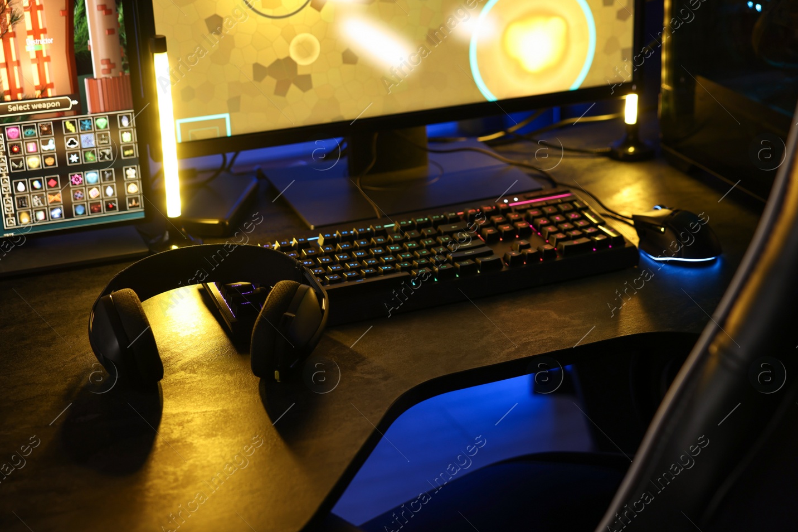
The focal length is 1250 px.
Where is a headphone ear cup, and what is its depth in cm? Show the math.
Pixel: (137, 335)
Opposite edges: (121, 289), (154, 382)
Apparent size = sqrt((154 - 121)^2 + (382 - 289)^2) = 99 px
Real size ≈ 7.6 cm
Depth = focal length * real size / apparent size = 1250 * 7.6 / 99 = 96.0 cm
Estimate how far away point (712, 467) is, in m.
0.696
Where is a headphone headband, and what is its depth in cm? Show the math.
Pixel: (214, 271)
Opposite edges: (111, 278), (316, 278)
Apparent size = 316 - 111 = 205 px
Real size ≈ 17.2 cm
Depth = focal length * real size / apparent size = 1250 * 17.2 / 205 = 104.9 cm
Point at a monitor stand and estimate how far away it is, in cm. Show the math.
Pixel: (391, 177)
Opposite edges: (273, 185), (538, 183)
Apparent size = sqrt((538 - 273)^2 + (185 - 183)^2) = 265 px
Real size ≈ 28.2 cm
Depth = focal length * real size / apparent size = 1250 * 28.2 / 265 = 133.0 cm
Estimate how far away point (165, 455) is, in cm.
91.1
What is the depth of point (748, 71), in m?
1.266
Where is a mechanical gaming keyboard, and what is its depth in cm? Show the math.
Pixel: (442, 257)
Opposite edges: (207, 293), (613, 229)
Apparent size = sqrt((613 - 207)^2 + (293 - 229)^2) = 411 px
Real size ≈ 36.9 cm
Depth = focal length * real size / apparent size = 1250 * 36.9 / 411 = 112.2 cm
